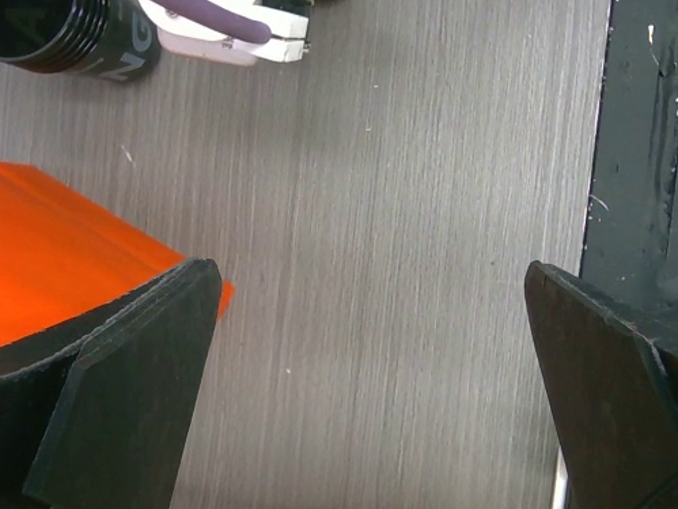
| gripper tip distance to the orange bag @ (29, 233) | 262 mm |
